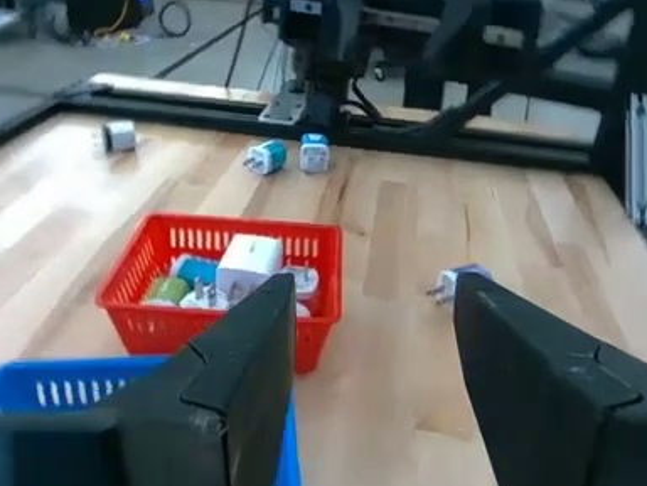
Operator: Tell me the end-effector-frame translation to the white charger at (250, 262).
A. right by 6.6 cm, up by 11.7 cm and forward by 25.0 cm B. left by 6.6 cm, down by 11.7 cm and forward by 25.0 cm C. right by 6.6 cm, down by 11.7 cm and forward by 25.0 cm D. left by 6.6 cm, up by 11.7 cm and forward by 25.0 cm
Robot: B. left by 6.6 cm, down by 11.7 cm and forward by 25.0 cm
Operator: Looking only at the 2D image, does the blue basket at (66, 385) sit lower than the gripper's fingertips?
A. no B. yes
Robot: B. yes
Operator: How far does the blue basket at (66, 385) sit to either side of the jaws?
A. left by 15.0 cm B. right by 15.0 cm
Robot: A. left by 15.0 cm
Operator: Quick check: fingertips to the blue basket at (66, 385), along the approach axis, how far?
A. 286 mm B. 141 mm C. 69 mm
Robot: B. 141 mm
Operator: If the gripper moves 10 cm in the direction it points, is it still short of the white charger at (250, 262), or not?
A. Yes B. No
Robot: A. Yes
